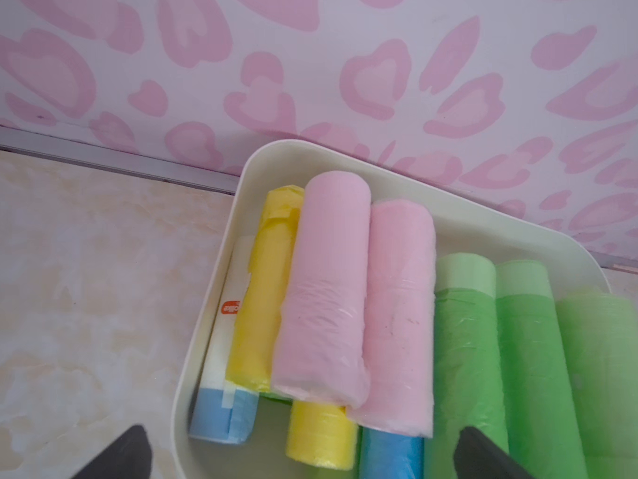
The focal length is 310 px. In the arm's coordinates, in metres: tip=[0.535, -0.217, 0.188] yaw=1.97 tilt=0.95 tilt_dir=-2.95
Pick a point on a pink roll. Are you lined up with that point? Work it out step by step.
Pink roll: pixel (321, 296)
Spot straight below the gripper: (247, 434)
Offset right in the picture ≈ 0.023 m
Offset up in the picture ≈ 0.062 m
Picture right, in the arm's axes = (cos(yaw), sin(yaw)) = (cos(1.97), sin(1.97)) = (-0.389, 0.921)
Picture up, in the arm's axes = (-sin(yaw), cos(yaw)) = (-0.921, -0.389)
Move = offset right × picture right + offset up × picture up = 0.023 × (-0.389, 0.921) + 0.062 × (-0.921, -0.389) = (-0.066, -0.003) m
Target = tip + move = (0.535, -0.217) + (-0.066, -0.003) = (0.469, -0.220) m
Length of the move = √((-0.066)² + (-0.003)²) = 0.066 m
Lined up (within 0.02 m)? 0.066 ≥ 0.02, so no
